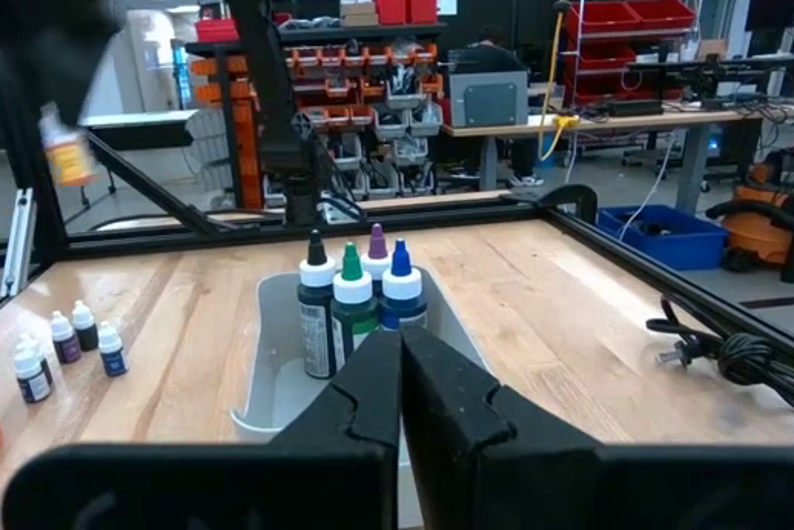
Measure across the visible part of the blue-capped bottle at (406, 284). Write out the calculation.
Physical size ≈ 2.7 cm
Opposite edges: (383, 284), (421, 284)
Apparent size = 421 − 383 = 38 px
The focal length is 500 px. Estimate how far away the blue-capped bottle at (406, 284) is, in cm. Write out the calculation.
Depth = focal length × physical size / apparent size = 500 × 2.7 / 38 = 35.5 cm
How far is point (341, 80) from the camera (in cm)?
216.4
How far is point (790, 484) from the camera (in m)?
0.034
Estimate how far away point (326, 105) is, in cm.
222.9
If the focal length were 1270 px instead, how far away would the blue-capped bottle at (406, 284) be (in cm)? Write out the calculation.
Depth = focal length × physical size / apparent size = 1270 × 2.7 / 38 = 90.2 cm
